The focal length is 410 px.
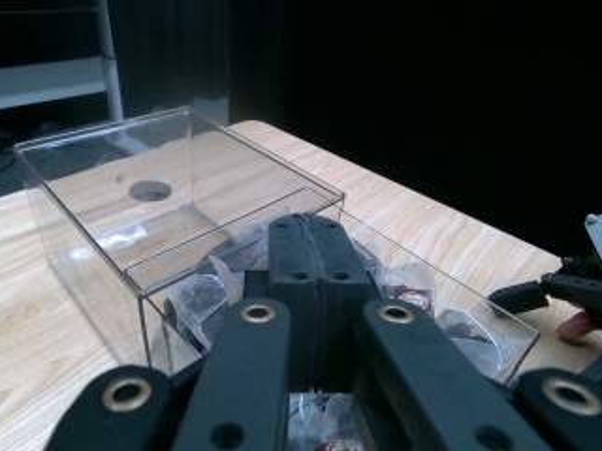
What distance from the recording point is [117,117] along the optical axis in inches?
68.39

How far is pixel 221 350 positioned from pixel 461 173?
0.995 meters

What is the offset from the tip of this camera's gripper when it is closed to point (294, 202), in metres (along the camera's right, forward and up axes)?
(-0.004, 0.163, 0.023)

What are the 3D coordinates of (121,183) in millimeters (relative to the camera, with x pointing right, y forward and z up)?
(-162, 354, 38)

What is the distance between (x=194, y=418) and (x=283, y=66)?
1428 millimetres

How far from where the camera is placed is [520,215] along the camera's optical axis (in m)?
0.908

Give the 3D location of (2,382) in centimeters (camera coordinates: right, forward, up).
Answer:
(-19.5, 24.8, -10.3)

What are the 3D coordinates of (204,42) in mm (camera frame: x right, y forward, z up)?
(-505, 2078, 954)

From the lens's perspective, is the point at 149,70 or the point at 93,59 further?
the point at 149,70

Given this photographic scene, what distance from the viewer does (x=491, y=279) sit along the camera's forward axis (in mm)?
409

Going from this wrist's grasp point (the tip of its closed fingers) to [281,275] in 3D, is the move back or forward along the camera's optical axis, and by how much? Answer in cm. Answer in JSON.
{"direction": "back", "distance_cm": 3.0}

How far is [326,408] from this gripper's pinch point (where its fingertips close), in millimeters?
93

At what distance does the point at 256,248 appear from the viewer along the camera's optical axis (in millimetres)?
225

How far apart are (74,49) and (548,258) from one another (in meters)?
1.937

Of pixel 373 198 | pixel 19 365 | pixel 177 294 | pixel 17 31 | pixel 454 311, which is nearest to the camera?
pixel 177 294

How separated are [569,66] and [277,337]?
90.0 cm

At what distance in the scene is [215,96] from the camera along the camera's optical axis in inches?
87.30

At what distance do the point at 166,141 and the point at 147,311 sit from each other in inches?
8.72

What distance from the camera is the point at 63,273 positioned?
30.5 cm

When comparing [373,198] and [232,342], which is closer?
[232,342]

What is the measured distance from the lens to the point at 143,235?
0.385 metres

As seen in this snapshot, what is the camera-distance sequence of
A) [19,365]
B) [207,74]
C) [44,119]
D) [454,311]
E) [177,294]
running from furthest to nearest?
[207,74], [44,119], [19,365], [454,311], [177,294]

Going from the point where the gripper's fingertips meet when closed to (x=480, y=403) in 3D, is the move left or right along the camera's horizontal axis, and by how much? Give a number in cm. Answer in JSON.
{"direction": "right", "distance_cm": 2.5}

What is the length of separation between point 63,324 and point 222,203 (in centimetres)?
17.0

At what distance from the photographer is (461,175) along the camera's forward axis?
973 millimetres

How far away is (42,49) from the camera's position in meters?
1.595

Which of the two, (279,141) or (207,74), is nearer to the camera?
(279,141)
